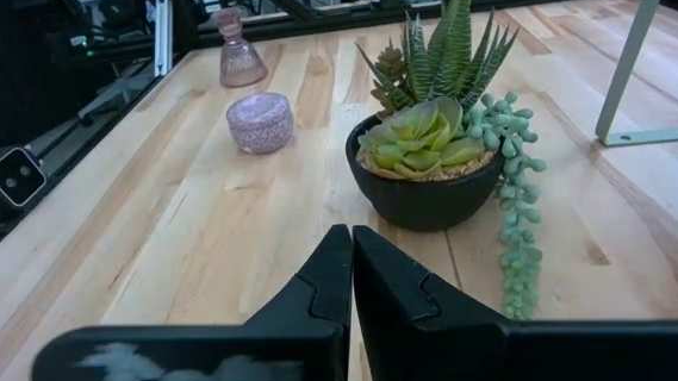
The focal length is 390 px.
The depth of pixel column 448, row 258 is 0.25 metres.
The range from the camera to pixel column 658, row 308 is 0.21 metres.
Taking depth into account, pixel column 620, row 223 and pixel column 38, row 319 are 0.38 metres apart.
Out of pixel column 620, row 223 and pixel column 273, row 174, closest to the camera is pixel column 620, row 223.
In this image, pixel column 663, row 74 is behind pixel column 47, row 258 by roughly 0.10 metres.
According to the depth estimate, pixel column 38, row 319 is 0.25 metres from the camera.
